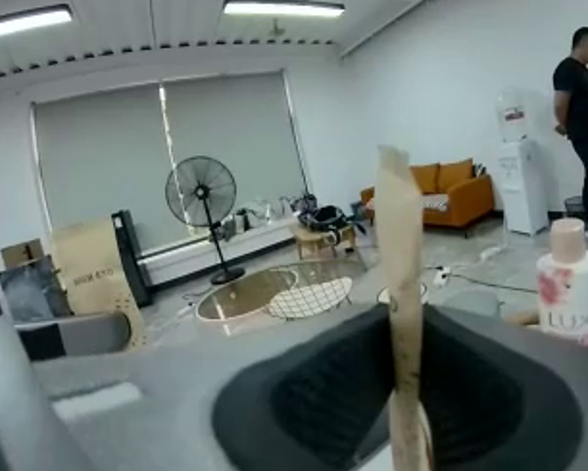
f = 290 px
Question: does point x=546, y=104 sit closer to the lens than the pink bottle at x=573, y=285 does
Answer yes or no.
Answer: No.

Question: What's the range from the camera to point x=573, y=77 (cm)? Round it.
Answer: It's about 113 cm away.

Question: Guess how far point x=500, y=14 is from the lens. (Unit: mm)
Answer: I'd say 1754 mm.

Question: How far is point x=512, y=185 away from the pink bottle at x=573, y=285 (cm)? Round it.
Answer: Somewhere around 254 cm.

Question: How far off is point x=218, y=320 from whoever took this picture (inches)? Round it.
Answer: Around 64 in.

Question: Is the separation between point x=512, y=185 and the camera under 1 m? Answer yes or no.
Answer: No.

